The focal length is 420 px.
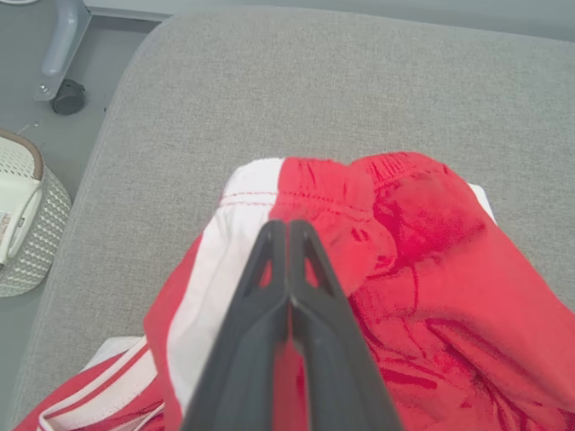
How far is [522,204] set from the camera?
316 mm

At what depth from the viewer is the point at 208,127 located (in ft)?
1.114

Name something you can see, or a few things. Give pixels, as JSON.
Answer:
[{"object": "red shorts", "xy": [433, 286]}]

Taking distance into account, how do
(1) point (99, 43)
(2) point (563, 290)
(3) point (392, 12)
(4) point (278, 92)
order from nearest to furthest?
(2) point (563, 290), (4) point (278, 92), (3) point (392, 12), (1) point (99, 43)

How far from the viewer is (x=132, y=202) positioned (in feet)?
1.036

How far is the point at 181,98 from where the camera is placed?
354 millimetres

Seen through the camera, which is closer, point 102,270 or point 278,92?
point 102,270

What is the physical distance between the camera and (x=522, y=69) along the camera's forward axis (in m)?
0.373

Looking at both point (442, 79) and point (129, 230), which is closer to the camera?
point (129, 230)

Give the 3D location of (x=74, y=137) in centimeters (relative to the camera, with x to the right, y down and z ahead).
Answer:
(-35.1, -12.8, 69.0)

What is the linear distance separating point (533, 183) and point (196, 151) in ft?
0.874

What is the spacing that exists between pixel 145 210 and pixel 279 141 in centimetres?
11.4

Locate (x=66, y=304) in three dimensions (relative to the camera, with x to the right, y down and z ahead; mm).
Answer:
(-144, 58, 282)

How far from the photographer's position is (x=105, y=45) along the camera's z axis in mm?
751

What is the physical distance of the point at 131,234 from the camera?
0.305m

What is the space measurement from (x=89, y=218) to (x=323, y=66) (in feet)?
0.753

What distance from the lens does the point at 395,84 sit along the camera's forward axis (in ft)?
1.179
